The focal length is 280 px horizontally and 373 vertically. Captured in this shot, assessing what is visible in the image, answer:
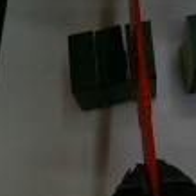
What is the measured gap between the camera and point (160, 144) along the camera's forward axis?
0.235 metres

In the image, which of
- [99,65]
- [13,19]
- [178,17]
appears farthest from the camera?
[13,19]

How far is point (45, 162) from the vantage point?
0.821ft

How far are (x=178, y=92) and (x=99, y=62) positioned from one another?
0.073 metres

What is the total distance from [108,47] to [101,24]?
0.161ft

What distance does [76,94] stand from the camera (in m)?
0.229

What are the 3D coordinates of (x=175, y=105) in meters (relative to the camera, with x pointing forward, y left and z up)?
(0.240, -0.068, -0.004)

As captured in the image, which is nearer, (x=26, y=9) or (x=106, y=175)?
(x=106, y=175)

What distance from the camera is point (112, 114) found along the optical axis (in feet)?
0.819

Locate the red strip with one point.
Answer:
(137, 33)

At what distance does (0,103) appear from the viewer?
0.888 feet

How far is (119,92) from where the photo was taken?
0.232 m

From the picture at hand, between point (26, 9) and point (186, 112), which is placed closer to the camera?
point (186, 112)

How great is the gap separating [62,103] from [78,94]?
36 millimetres

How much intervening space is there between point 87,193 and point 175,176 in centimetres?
14.1

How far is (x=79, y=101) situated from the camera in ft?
0.782

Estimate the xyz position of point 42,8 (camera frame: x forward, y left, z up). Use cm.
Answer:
(28.7, 5.2, 6.4)

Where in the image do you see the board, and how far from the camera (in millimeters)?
(53, 176), 246 millimeters

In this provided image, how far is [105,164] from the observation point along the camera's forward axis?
0.240 m
